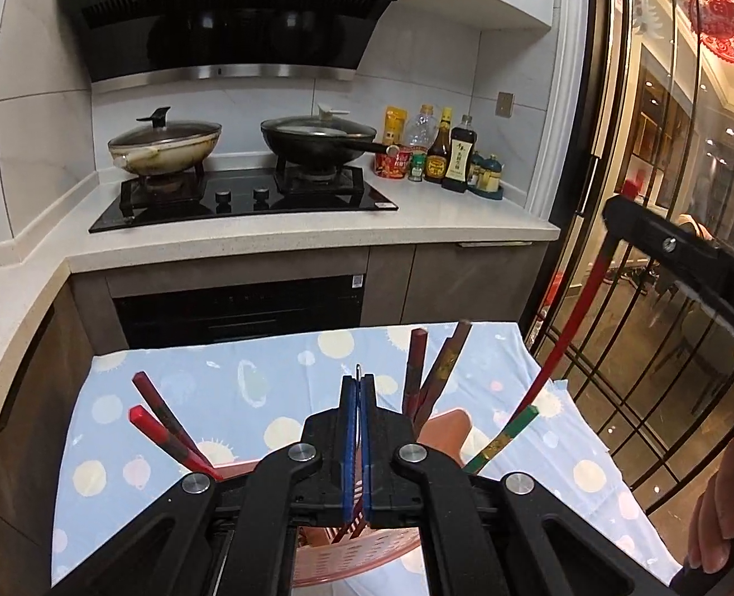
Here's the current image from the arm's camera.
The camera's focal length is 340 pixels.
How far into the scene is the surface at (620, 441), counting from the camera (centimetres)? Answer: 80.4 centimetres
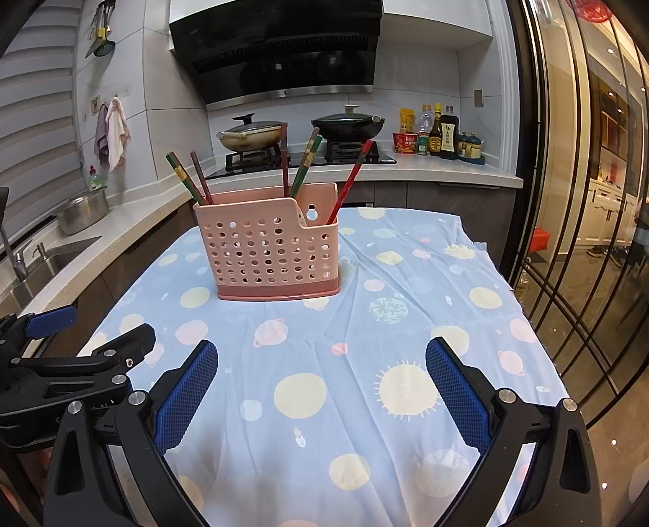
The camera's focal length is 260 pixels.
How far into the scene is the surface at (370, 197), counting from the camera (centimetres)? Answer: 88.0 centimetres
